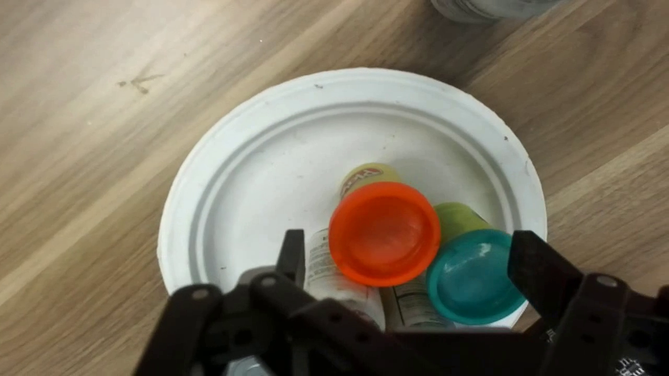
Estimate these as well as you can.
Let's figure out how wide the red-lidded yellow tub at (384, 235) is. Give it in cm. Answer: 5.0 centimeters
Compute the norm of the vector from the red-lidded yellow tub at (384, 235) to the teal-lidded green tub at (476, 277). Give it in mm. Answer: 50 millimeters
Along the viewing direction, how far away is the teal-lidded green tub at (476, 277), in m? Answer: 0.182 meters
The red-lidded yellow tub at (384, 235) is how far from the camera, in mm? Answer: 173 millimeters
